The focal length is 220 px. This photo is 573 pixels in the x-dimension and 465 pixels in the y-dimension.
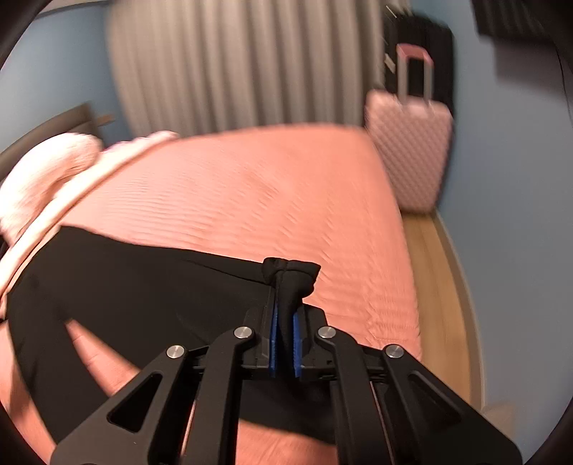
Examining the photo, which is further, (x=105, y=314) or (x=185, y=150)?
(x=185, y=150)

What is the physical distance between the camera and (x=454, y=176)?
82.5 cm

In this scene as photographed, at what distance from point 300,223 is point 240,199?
0.13 metres

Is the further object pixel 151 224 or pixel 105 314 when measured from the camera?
pixel 151 224

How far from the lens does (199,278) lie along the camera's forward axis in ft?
0.75

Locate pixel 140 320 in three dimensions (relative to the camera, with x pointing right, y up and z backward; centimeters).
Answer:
(-16.1, -9.8, -19.1)

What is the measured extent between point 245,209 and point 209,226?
63 millimetres

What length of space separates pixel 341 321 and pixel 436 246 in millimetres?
1045

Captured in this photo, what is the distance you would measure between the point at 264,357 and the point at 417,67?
1065mm

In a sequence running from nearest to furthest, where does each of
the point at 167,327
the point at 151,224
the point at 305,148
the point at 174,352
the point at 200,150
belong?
the point at 174,352 → the point at 167,327 → the point at 151,224 → the point at 305,148 → the point at 200,150

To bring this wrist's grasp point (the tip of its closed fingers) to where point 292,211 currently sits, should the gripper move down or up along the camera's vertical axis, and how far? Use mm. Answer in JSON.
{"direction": "up", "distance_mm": 68}

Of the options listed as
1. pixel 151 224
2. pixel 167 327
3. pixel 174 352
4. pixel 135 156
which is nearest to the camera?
pixel 174 352

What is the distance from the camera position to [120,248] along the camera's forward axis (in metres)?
0.30

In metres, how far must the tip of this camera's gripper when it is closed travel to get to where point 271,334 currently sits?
0.05

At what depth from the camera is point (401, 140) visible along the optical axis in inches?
31.97

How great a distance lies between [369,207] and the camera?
1.035ft

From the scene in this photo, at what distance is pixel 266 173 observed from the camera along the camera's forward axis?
436 mm

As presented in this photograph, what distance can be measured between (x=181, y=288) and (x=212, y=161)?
0.42 metres

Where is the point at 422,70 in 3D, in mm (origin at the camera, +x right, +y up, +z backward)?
(574, 685, -594)

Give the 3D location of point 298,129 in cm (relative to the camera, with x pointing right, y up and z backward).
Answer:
(4.6, 36.9, -72.3)

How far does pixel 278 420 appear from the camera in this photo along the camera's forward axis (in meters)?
0.12

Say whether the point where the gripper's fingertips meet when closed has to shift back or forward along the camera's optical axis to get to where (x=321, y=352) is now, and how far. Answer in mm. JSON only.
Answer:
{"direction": "back", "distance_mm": 59}

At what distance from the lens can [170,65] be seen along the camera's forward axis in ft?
3.61

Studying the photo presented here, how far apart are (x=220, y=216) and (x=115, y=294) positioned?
201 mm

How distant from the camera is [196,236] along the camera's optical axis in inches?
11.75

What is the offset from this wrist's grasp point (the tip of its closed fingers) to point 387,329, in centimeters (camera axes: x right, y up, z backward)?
(9.1, -5.1, -4.0)
